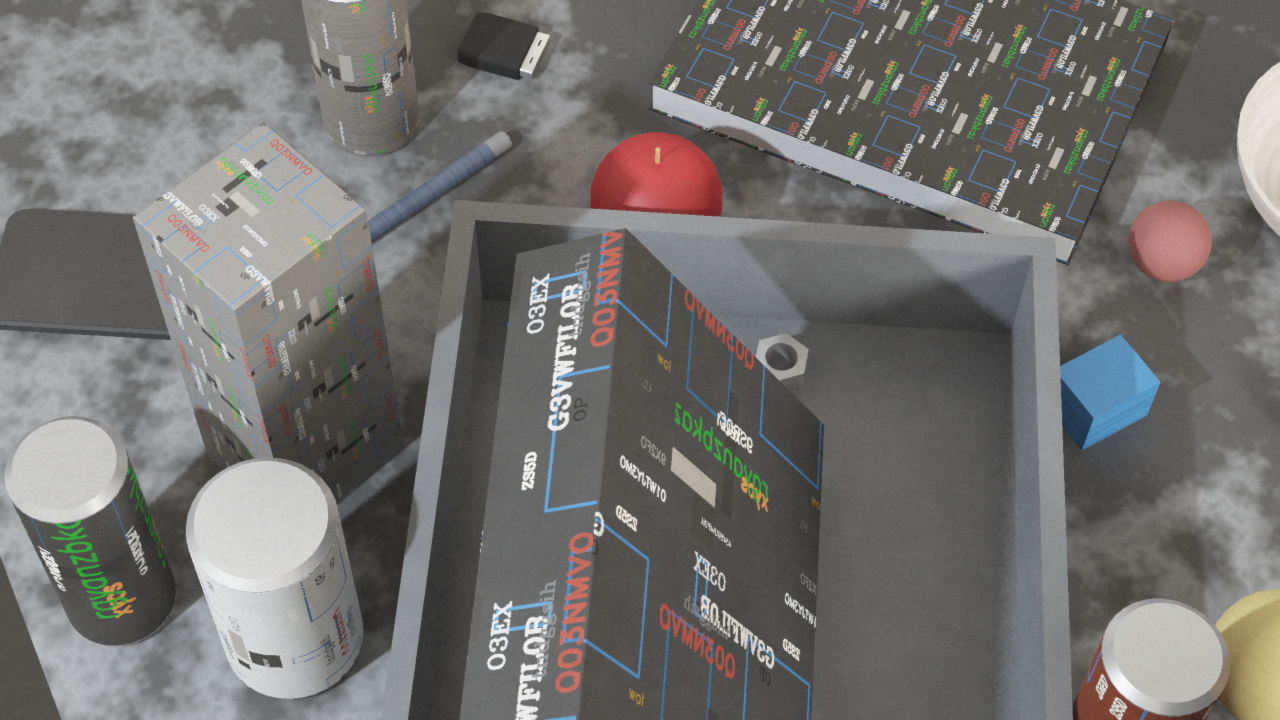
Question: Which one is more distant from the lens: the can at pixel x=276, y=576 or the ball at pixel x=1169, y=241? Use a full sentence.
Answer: Of the can at pixel x=276, y=576 and the ball at pixel x=1169, y=241, the one sitting further away is the ball.

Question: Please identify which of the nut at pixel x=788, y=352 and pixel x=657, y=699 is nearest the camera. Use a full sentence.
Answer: The nut at pixel x=788, y=352 and pixel x=657, y=699 differ in depth, and the closer of them is pixel x=657, y=699.

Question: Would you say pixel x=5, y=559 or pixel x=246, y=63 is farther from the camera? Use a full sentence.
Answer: Of pixel x=5, y=559 and pixel x=246, y=63, the more remote from the camera is pixel x=246, y=63.

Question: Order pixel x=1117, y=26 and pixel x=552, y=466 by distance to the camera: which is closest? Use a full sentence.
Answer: Comparing how far pixel x=1117, y=26 and pixel x=552, y=466 are from the camera, the nearer is pixel x=552, y=466.

